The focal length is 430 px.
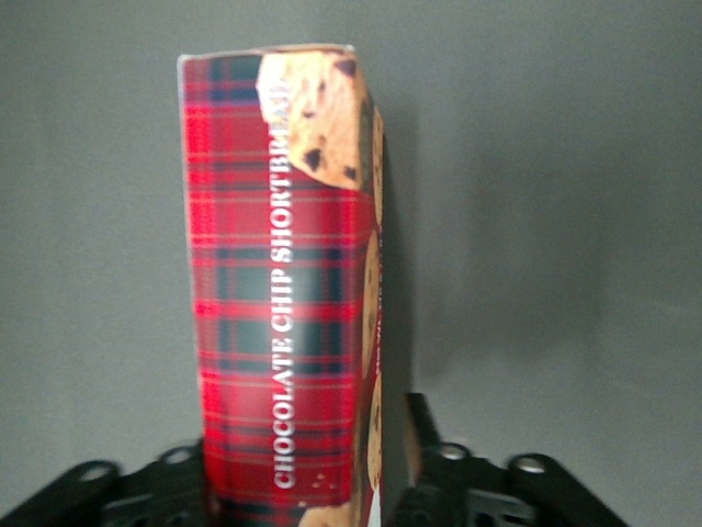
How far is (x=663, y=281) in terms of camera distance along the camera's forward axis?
6.76 inches

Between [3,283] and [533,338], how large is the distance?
0.807ft

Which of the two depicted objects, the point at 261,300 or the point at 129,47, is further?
the point at 129,47

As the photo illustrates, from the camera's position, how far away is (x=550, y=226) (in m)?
0.174

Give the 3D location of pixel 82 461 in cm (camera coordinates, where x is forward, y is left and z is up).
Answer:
(21.0, 13.5, -9.6)

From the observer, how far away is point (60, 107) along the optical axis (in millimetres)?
189

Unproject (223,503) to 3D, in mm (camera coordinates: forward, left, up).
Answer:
(106, 33, -59)

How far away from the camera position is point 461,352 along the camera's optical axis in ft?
0.603

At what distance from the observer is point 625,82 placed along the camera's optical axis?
16.4cm

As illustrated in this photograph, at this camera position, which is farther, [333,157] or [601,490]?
[601,490]

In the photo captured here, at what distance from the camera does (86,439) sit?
20.8 centimetres

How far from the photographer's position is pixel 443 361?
185 mm

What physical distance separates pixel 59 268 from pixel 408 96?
0.581 feet

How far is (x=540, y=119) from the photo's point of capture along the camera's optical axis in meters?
0.169

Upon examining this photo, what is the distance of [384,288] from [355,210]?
0.285 feet

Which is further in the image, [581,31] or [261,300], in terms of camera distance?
[581,31]

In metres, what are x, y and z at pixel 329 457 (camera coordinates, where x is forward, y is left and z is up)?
(0.102, 0.006, -0.045)

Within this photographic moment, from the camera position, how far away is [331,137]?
96 mm

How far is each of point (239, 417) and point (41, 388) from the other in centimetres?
16.5

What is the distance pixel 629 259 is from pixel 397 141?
10.6cm

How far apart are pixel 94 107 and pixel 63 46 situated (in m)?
0.029
